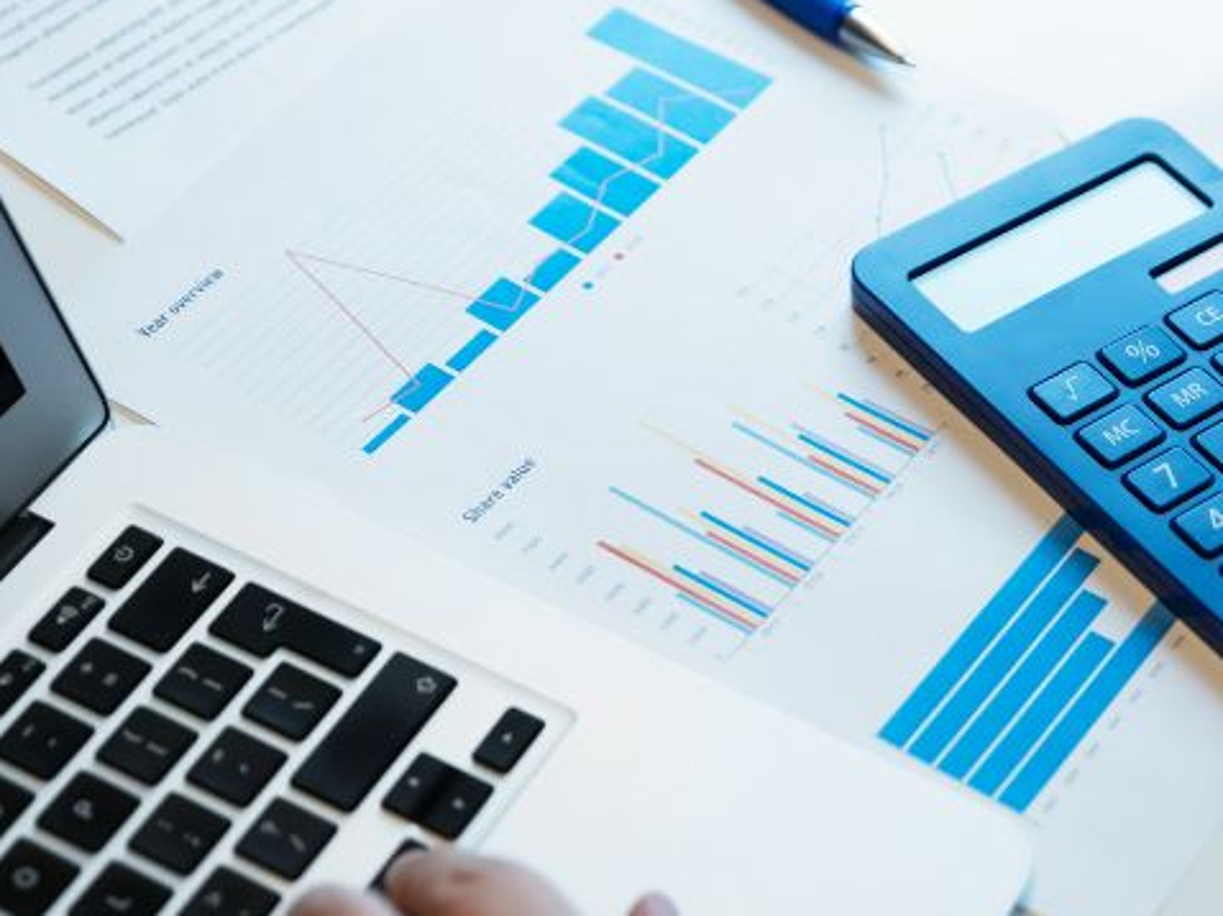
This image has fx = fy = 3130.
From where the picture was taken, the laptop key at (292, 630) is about 23.3 inches away.
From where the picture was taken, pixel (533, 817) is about 22.8 inches away.
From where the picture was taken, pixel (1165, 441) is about 25.5 inches away.
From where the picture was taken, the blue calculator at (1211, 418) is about 25.7 inches away.
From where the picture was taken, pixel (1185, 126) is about 28.4 inches away.
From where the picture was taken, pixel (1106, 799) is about 23.9 inches away.
